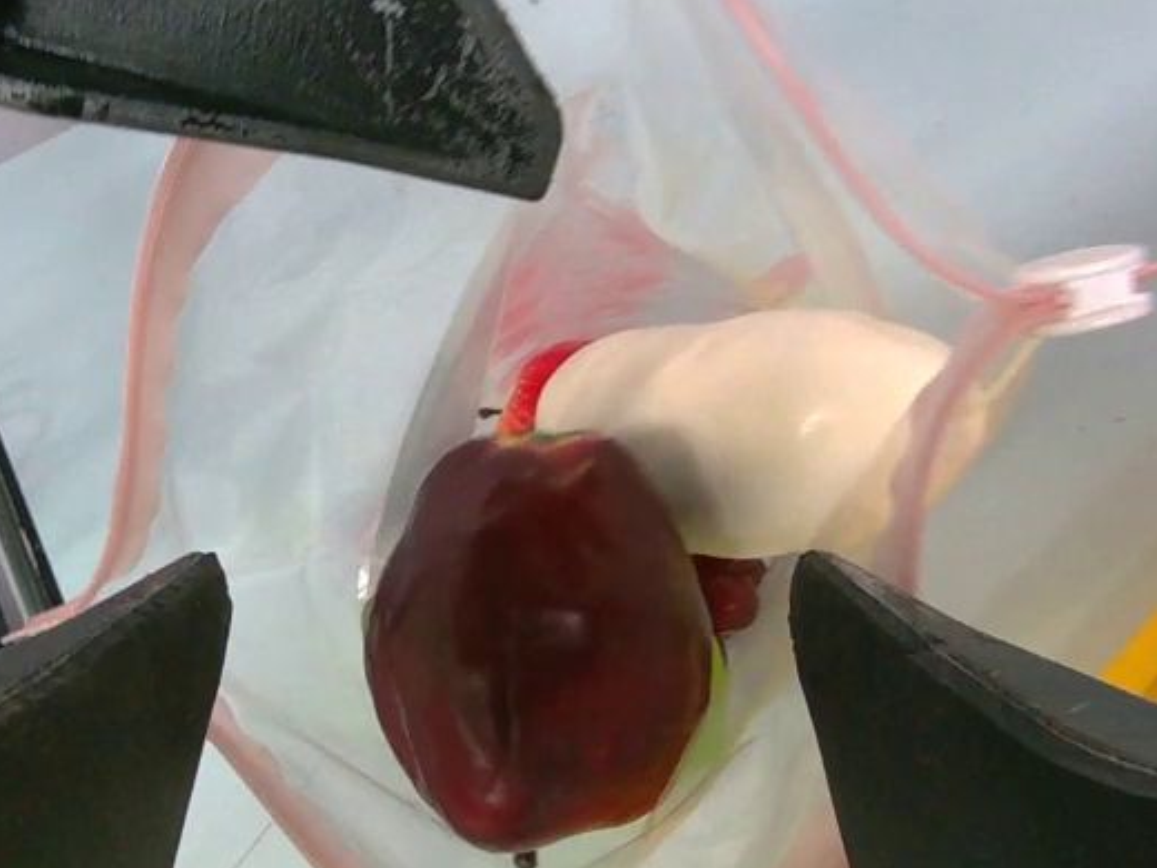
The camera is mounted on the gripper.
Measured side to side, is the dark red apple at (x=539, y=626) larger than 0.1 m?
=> Nope.
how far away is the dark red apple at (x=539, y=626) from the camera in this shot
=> 172 mm.
